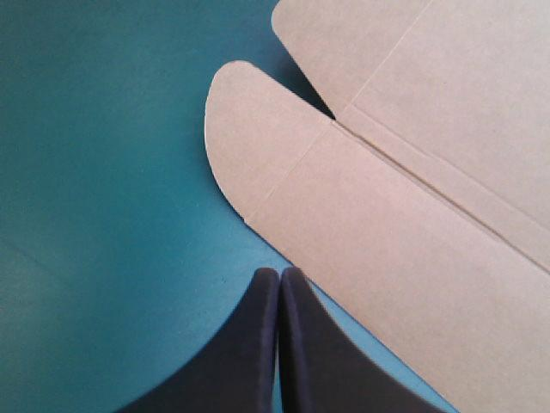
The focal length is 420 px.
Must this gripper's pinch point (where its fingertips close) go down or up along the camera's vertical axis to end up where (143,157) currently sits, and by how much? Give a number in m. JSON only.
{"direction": "up", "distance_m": 0.055}

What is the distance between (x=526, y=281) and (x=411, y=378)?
0.10 metres

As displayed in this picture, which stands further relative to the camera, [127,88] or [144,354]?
[127,88]

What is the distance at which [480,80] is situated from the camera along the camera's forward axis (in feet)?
1.15

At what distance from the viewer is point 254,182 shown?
0.32 metres

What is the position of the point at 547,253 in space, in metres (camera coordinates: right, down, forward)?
(0.185, 0.045, 0.290)

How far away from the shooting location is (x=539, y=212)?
30.3 cm

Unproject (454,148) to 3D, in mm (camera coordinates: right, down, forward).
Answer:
(137, -29, 326)

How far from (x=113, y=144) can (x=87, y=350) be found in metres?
0.15

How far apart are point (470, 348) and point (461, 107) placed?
18.2 cm

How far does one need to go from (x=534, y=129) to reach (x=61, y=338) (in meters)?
0.37

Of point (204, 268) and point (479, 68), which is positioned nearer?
point (204, 268)

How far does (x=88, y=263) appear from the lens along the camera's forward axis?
0.975 feet

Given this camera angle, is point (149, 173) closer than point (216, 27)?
Yes

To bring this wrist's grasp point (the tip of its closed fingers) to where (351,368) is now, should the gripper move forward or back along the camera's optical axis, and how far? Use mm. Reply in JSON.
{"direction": "back", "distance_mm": 50}

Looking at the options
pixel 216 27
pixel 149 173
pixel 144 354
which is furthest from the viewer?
pixel 216 27

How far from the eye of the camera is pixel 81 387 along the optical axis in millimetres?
265

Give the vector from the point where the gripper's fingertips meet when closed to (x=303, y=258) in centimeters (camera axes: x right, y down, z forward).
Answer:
(1.9, 1.8, 17.1)

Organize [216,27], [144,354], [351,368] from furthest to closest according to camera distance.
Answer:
[216,27]
[144,354]
[351,368]

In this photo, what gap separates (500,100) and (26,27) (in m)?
0.41

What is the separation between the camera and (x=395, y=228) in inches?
11.84

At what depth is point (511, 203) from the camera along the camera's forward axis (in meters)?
0.31

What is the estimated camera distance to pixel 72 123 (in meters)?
0.34

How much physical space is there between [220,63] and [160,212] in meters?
0.14

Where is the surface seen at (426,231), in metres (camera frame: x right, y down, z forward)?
(0.107, 0.031, 0.299)

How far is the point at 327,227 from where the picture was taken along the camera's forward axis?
0.30 m

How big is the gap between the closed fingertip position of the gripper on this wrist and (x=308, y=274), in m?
0.17
